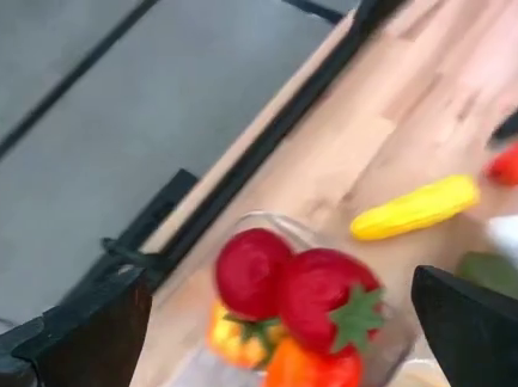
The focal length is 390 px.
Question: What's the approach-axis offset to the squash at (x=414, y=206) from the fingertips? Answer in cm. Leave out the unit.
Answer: 24.7

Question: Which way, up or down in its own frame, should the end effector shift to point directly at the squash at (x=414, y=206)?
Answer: down

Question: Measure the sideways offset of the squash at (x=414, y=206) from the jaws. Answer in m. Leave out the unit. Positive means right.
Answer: 0.145

